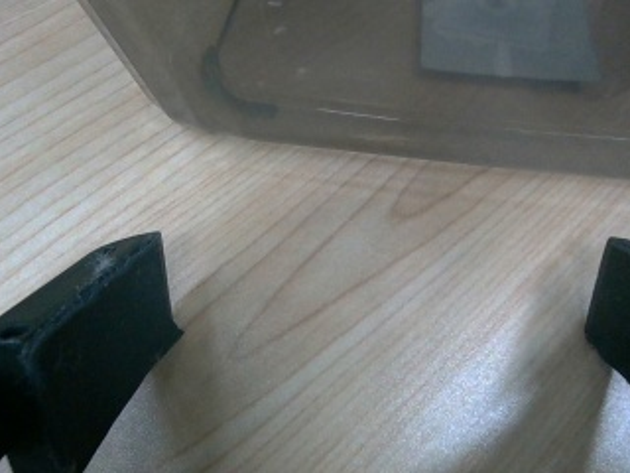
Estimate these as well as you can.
What's the z-distance of the point at [154, 416] from the camera? Roughly is fine. 0.09 meters
I want to know how far the point at [404, 123] is from the camera. Roughly is fine. 0.12 meters
Please compute the straight-line distance between the point at [414, 245] and the point at [288, 339]. Roughly is fine. 0.04 meters
Estimate the distance between the camera and the point at [414, 245]. Roughly is fine. 0.11 meters
which is nearer, the point at [288, 339] or the point at [337, 69] the point at [288, 339]
camera to the point at [325, 196] distance pls
Roughly is fine. 0.11 meters
Depth of the point at [449, 300] from the viewer? Roughly is fine. 0.10 meters
